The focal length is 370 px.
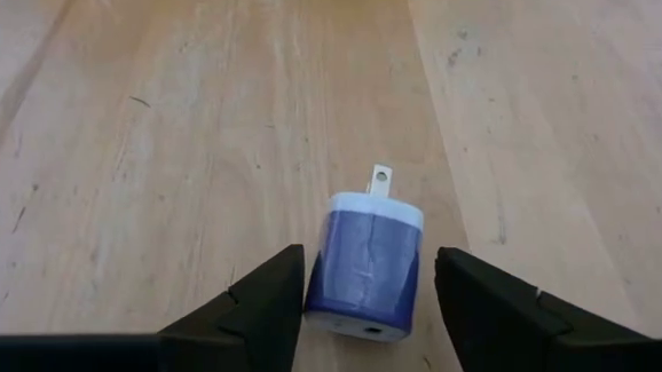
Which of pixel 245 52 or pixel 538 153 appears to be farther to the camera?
pixel 245 52

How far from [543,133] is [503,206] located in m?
0.042

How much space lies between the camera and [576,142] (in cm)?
14.9

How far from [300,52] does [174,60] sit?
0.202ft

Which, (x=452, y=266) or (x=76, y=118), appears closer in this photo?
(x=452, y=266)

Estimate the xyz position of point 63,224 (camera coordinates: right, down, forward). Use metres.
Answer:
(-0.097, 0.014, 0.134)

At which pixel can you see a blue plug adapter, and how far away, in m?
(364, 266), 0.092 m

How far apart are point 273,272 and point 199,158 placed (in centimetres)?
8.2

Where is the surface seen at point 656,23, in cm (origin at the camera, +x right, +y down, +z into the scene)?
(16.5, -8.2, 18.8)

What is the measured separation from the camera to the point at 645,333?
0.109 metres

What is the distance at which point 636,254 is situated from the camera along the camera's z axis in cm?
12.2

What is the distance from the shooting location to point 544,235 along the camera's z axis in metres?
0.127

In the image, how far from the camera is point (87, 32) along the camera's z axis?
0.196m

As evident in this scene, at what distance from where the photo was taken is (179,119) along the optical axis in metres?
0.160

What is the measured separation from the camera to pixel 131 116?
0.162 meters

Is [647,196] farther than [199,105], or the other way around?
[199,105]

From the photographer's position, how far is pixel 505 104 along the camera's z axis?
0.161m

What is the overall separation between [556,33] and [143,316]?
0.219m
